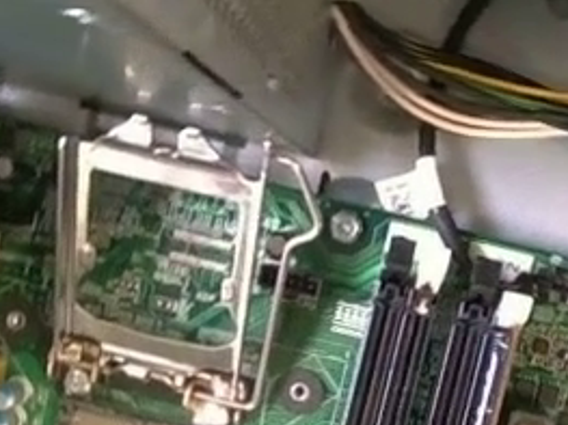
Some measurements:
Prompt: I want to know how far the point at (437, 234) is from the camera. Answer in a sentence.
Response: The camera sees the point at (437, 234) at a depth of 21.0 cm.

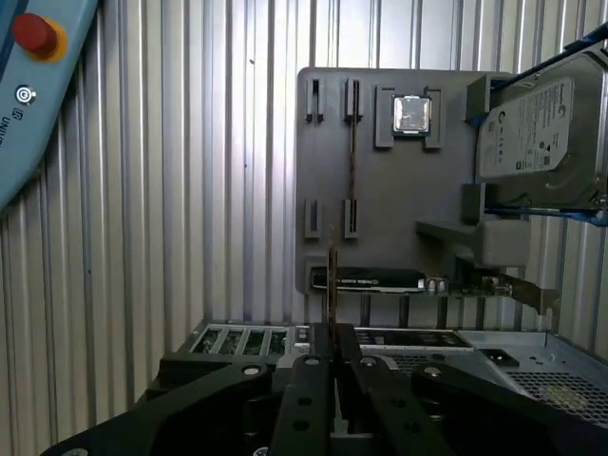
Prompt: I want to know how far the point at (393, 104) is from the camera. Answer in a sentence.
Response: The camera sees the point at (393, 104) at a depth of 33.9 cm.

